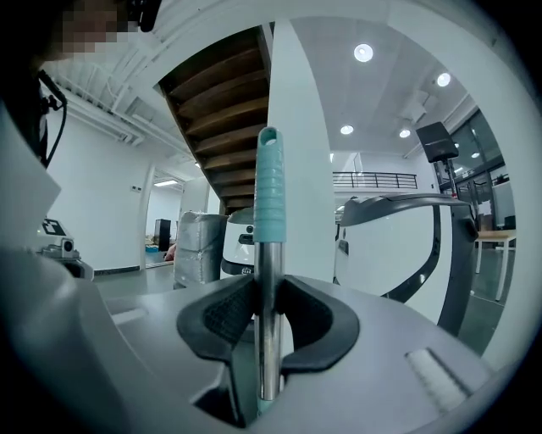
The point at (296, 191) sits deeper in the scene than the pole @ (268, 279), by 2.3 inches.
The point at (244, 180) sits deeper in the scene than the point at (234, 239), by 35.0 inches.
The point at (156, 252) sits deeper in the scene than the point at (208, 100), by 80.1 inches.
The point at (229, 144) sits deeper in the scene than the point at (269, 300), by 52.4 inches.
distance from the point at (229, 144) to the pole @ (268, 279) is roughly 65.9 inches
